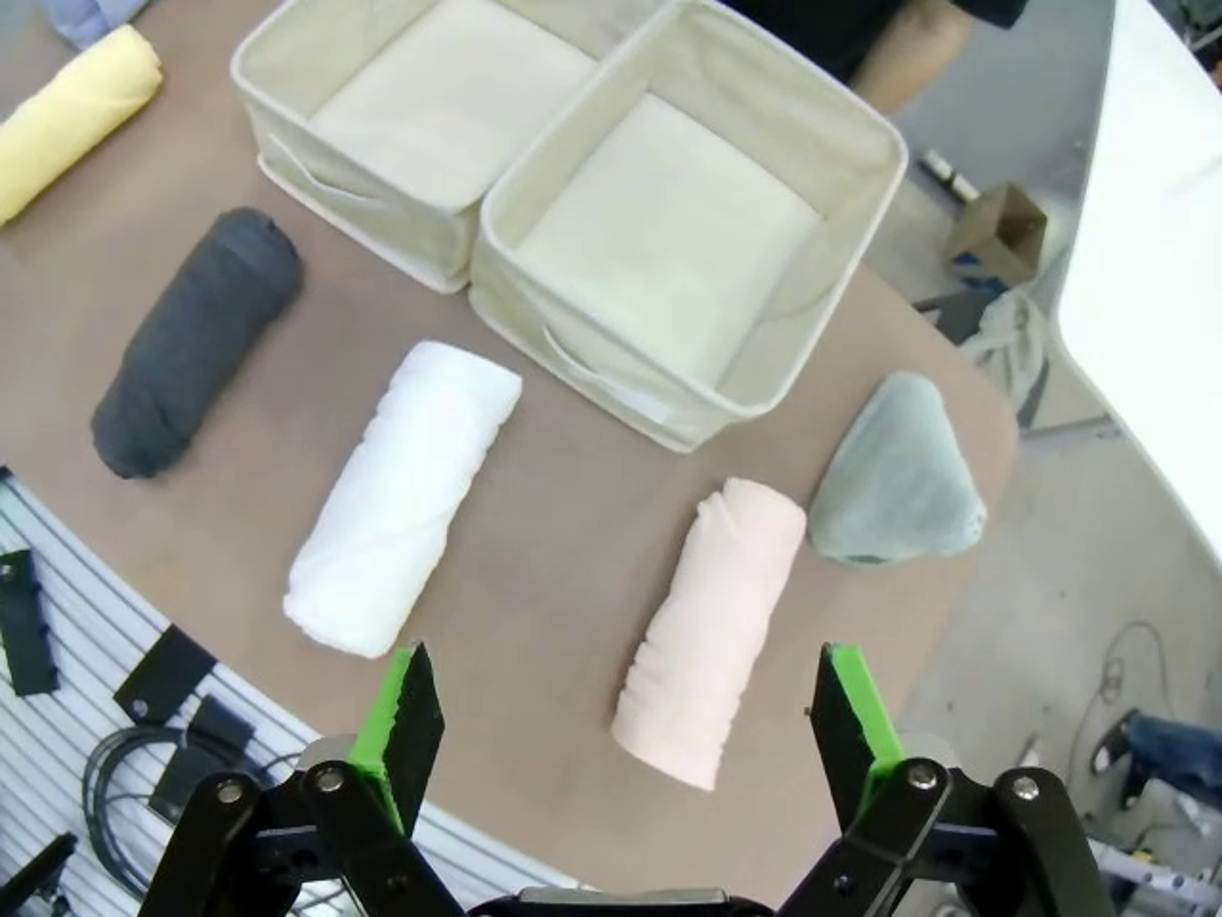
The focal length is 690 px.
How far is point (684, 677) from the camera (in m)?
0.479
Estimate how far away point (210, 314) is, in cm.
40.7
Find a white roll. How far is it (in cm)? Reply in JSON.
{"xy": [371, 553], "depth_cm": 41.6}
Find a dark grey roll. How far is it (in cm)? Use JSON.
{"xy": [239, 277], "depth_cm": 41.3}
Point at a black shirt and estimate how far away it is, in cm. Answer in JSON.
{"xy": [833, 33], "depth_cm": 55.3}
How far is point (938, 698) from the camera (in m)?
1.669
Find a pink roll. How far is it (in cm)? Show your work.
Location: (690, 677)
Endpoints: (657, 769), (758, 484)
Span in pixels = √((758 − 657)² + (769 − 484)²) = 302 px
Actual span ≈ 21.9 cm
Depth = focal length × actual span / span in pixels = 690 × 21.9 / 302 = 50.0 cm
